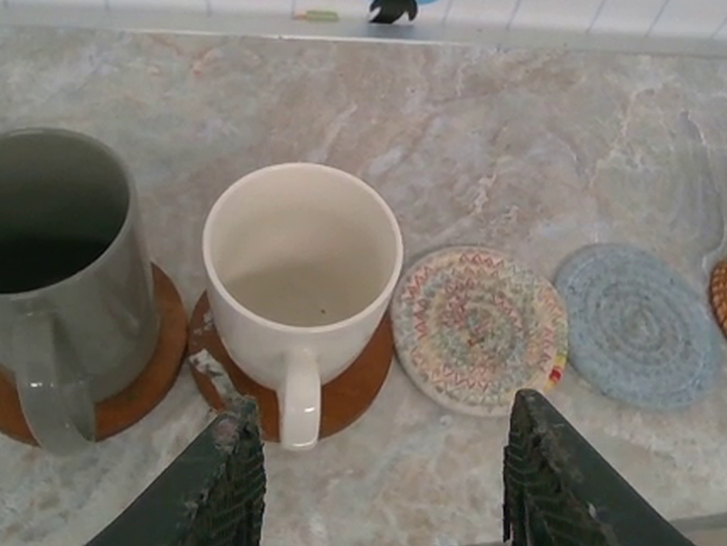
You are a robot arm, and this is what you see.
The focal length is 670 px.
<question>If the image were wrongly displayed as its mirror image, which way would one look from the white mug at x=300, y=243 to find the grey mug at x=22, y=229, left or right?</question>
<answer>right</answer>
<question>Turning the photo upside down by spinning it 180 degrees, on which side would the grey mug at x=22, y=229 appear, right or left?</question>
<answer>right</answer>
